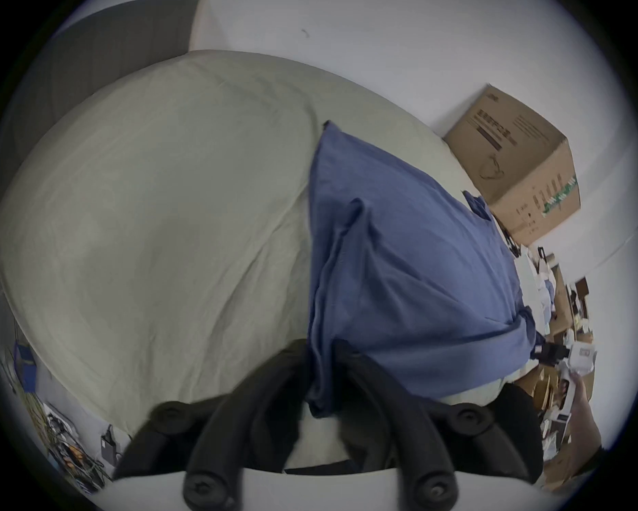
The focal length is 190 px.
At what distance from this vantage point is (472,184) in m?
0.589

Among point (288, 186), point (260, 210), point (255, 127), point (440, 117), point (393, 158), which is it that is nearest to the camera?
point (260, 210)

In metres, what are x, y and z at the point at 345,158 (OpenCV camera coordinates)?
(0.035, -0.130, 0.238)

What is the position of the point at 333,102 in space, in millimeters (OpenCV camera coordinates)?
(35, -369, 371)

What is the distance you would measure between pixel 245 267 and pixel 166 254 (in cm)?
6.2

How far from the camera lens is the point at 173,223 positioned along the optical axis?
124 millimetres

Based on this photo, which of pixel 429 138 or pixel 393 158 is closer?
pixel 393 158

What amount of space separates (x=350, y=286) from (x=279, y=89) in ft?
1.405

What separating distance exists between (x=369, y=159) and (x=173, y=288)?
28.5cm

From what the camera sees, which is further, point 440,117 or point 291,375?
point 440,117

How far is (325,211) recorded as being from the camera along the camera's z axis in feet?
0.583

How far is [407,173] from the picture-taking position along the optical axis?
29.6 centimetres

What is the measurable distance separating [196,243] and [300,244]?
8.1 centimetres

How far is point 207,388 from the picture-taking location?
8.6 cm

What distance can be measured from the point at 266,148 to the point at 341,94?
1.435 feet

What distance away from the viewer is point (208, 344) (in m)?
0.099

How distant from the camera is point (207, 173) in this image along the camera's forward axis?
15.5 cm

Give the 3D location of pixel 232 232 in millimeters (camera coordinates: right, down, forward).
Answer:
(-67, -18, 139)

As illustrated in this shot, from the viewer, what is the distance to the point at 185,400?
2.98 inches

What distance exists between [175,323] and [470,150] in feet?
3.769

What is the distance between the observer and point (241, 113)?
22.3 cm

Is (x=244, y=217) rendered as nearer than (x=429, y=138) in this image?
Yes

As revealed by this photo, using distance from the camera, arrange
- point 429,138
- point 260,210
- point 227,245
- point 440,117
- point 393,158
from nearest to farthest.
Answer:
1. point 227,245
2. point 260,210
3. point 393,158
4. point 429,138
5. point 440,117
